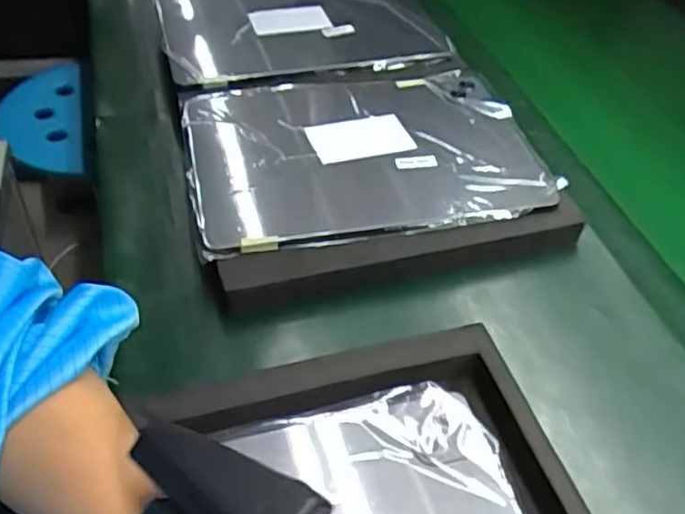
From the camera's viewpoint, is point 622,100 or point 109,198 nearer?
point 109,198

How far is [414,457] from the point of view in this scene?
35.3cm

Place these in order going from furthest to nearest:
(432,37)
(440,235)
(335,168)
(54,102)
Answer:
1. (54,102)
2. (432,37)
3. (335,168)
4. (440,235)

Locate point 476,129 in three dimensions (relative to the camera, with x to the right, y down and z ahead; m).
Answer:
(0.107, -0.102, 0.532)

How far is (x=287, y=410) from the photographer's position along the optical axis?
1.180ft

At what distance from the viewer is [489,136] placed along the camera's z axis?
1.716 ft

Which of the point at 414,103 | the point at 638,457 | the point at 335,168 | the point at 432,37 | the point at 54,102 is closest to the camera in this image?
the point at 638,457

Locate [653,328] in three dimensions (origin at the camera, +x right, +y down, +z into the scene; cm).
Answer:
(20.7, 4.8, 44.7)

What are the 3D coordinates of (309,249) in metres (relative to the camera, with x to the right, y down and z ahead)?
(-0.022, -0.005, 0.439)

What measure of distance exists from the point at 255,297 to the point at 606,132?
843 millimetres

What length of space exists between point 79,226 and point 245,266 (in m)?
0.669

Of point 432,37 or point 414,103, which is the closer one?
point 414,103

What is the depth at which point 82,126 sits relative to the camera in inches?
39.13

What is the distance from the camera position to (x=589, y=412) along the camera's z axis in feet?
1.359

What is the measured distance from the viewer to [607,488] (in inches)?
15.04

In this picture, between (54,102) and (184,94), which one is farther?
(54,102)

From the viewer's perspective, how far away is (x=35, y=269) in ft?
1.151

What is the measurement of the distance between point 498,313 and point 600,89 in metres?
0.728

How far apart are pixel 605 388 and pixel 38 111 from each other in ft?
3.027

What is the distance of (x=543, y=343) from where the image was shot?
17.45 inches

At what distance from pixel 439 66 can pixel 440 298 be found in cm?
23.2

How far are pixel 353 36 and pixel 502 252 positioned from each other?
0.286m

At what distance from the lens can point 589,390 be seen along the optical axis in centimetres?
42.5
